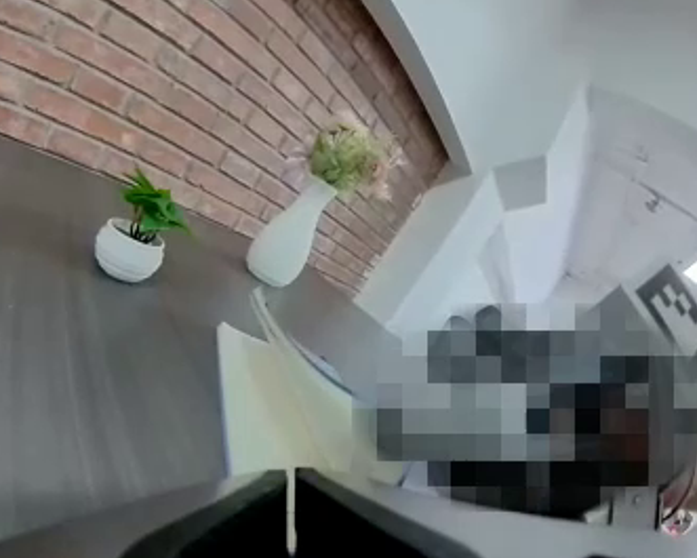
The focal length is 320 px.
The distance from the camera to point [243, 123] comes out to 67.2 cm.
The distance between the lens and the cream page at [266, 403] is 21.5 cm.
The distance of the cream page at [266, 403] from point [5, 270] is about 21.2 cm.
From the camera's viewpoint, the farther of point [365, 323] and point [93, 430] is point [365, 323].
The z-distance from the camera to point [60, 428] is 9.2 cm.
The estimated depth of point [483, 57] from the camera is 94.0 cm.
In terms of distance to the camera, between point [5, 270] and point [327, 287] the larger belongs to point [327, 287].
